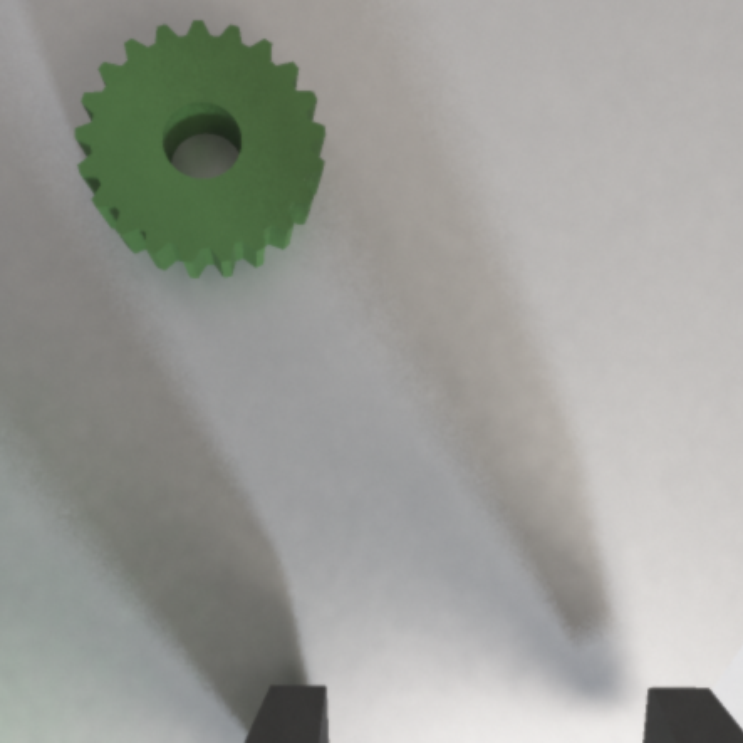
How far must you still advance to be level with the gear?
19 millimetres.
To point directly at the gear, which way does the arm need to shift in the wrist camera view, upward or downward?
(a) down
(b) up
b
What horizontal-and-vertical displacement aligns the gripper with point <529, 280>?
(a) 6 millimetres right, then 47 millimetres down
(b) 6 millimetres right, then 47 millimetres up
b
